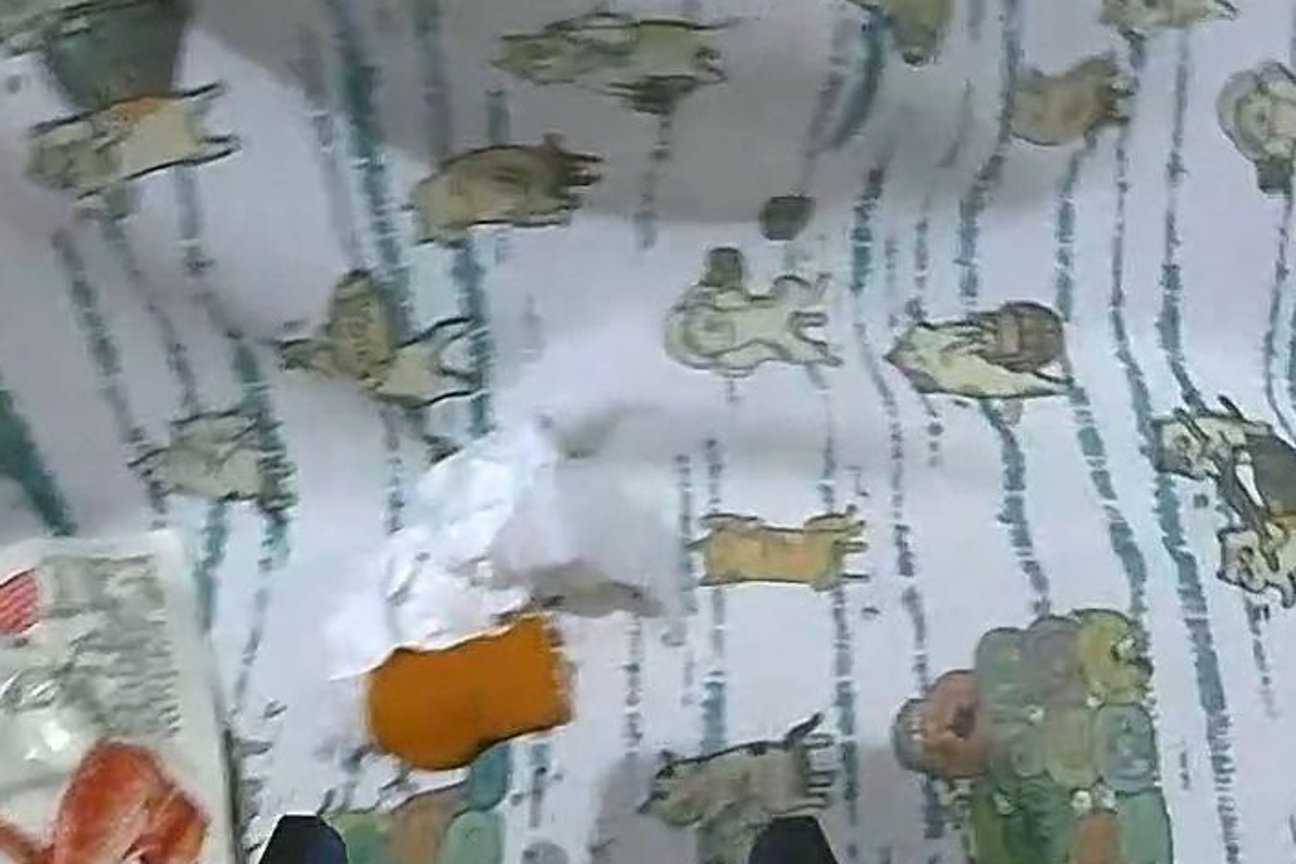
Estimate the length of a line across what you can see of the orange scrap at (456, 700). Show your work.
True size: about 4.4 cm
Edges: (370, 725), (563, 670)
Size in pixels = sqrt((563 - 370)^2 + (725 - 670)^2) = 201 px
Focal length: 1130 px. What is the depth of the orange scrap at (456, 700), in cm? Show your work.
Depth = focal length * true size / size in pixels = 1130 * 4.4 / 201 = 24.7 cm
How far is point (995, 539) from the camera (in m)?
0.270
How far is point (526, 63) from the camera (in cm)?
20.4
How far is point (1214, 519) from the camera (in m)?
0.261
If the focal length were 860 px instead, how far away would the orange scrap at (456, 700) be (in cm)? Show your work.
Depth = focal length * true size / size in pixels = 860 * 4.4 / 201 = 18.8 cm
